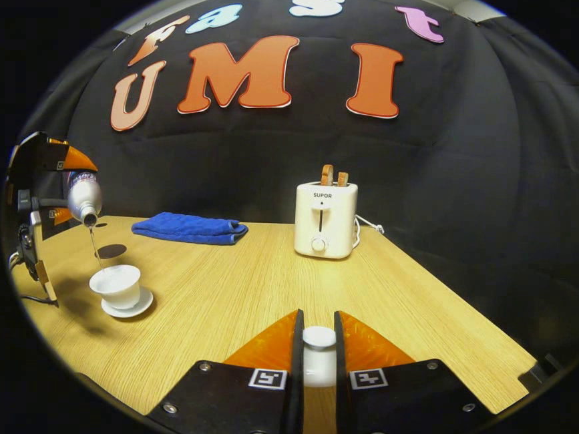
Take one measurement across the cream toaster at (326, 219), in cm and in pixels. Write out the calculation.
Real size ≈ 12.3 cm
Edge pixels: (295, 218), (355, 220)
Size in the image = √((355 − 295)² + (220 − 218)²) = 60 px
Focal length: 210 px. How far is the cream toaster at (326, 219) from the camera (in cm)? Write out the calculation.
Depth = focal length × real size / size in the image = 210 × 12.3 / 60 = 43.0 cm
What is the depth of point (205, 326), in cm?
20.4
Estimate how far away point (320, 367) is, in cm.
8.6
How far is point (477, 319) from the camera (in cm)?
21.6
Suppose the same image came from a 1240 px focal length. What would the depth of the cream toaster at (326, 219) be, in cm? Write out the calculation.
Depth = focal length × real size / size in the image = 1240 × 12.3 / 60 = 254.2 cm
